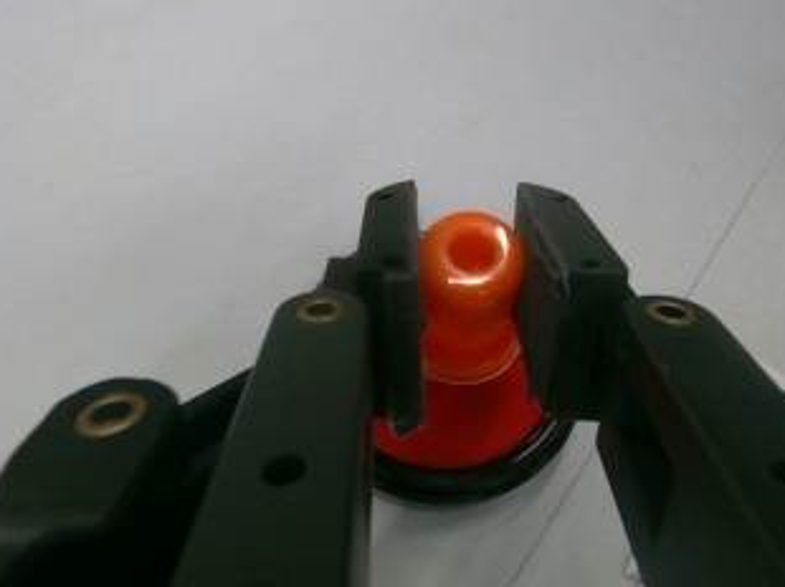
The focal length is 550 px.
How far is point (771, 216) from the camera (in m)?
0.176
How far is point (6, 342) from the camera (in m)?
0.130
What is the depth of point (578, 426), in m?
0.133
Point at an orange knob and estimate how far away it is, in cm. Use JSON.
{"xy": [469, 246], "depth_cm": 10.1}
